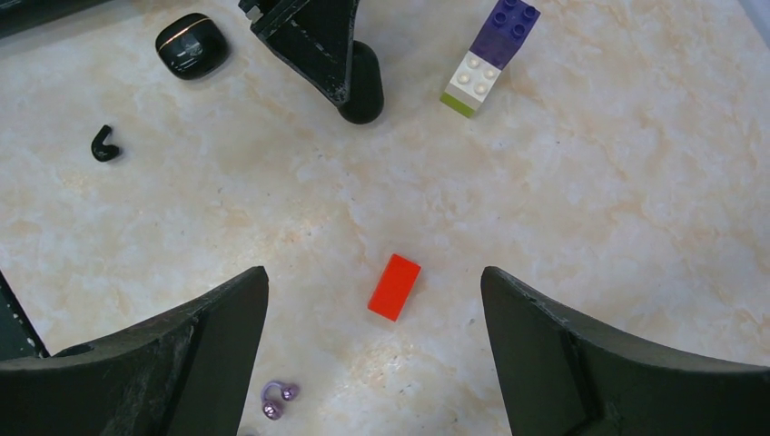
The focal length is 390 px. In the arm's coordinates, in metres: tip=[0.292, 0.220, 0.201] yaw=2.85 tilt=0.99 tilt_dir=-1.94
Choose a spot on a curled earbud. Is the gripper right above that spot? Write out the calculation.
Curled earbud: pixel (290, 390)
Going straight down, the gripper lands at: (354, 270)
Offset right in the image ≈ -0.051 m
Offset up in the image ≈ -0.096 m
Image right, in the arm's axes = (cos(yaw), sin(yaw)) = (cos(2.85), sin(2.85)) = (-0.958, 0.287)
Image up, in the arm's axes = (-sin(yaw), cos(yaw)) = (-0.287, -0.958)
Move = offset right × image right + offset up × image up = -0.051 × (-0.958, 0.287) + (-0.096) × (-0.287, -0.958) = (0.076, 0.077) m
New position = tip + move = (0.292, 0.220) + (0.076, 0.077) = (0.368, 0.297) m
Length of the move = √(0.076² + 0.077²) = 0.108 m
Lined up (within 0.02 m)? 0.108 ≥ 0.02, so no
